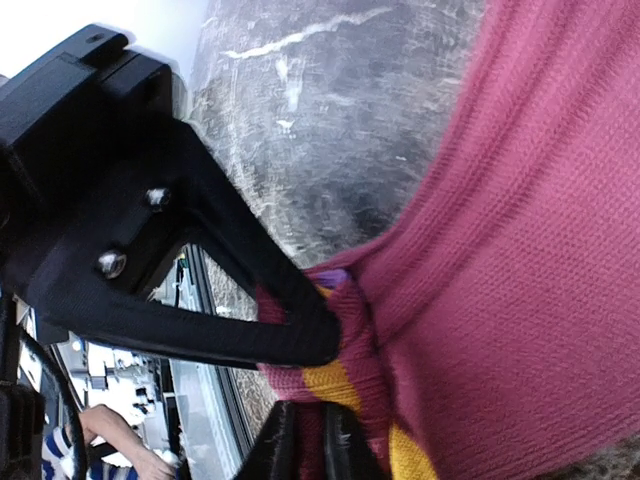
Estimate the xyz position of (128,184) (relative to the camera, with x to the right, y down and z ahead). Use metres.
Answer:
(-0.047, -0.014, 0.079)

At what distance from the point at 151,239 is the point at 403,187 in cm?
7.0

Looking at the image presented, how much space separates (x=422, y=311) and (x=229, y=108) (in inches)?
9.41

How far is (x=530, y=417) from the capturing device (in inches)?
2.00

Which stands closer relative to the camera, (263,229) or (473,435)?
(473,435)

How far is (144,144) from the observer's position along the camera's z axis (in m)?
0.08

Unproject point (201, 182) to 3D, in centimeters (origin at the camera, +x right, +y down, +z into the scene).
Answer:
(-2.9, -1.5, 8.7)

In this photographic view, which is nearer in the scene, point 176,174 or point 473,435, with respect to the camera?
point 473,435

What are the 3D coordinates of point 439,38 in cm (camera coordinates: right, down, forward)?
(3.4, -5.3, 7.5)

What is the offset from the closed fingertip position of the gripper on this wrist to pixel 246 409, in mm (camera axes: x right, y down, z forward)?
(-45, 65, 121)

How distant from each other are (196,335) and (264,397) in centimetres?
12.9

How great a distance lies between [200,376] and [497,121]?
0.37 metres

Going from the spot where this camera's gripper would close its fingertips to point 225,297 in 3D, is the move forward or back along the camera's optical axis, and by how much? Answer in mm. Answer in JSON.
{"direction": "forward", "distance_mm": 162}

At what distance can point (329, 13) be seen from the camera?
0.12m

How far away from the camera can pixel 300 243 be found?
5.70 inches

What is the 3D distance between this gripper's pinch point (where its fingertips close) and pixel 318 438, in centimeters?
1.5

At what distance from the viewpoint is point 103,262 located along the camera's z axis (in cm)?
6.8

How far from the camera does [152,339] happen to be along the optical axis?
6.9 cm

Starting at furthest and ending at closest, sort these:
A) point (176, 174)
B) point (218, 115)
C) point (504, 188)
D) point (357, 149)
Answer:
point (218, 115), point (357, 149), point (176, 174), point (504, 188)

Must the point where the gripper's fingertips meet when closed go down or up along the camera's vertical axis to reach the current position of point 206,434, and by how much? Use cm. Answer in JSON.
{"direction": "down", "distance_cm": 17.7}

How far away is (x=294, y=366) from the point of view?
0.272ft

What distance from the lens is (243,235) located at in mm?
89

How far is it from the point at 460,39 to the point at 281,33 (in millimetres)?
133

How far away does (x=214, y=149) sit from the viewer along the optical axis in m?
0.30

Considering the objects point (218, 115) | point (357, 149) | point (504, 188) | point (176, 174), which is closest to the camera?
point (504, 188)

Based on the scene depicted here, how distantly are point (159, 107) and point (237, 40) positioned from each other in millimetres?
221
